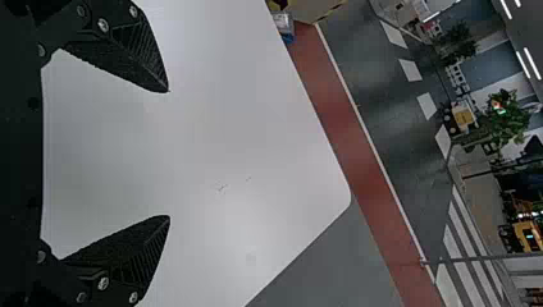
Q1. Is the gap between the camera and the spot at x=443, y=168 smaller than 3 m? Format: JSON
A1. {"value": false}

Q2. Report the point-to-point distance between the spot at x=438, y=215 and the spot at x=448, y=265. I need it in metres. Round it. Format: JSON
A2. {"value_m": 0.8}

Q3. Estimate the distance from the camera to the spot at x=438, y=215. I need it in metres. Round it. Format: JSON
A3. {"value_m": 4.1}

Q4. How far back from the lens is the spot at x=411, y=175, in metres? Round it. Format: JSON
A4. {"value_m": 3.8}

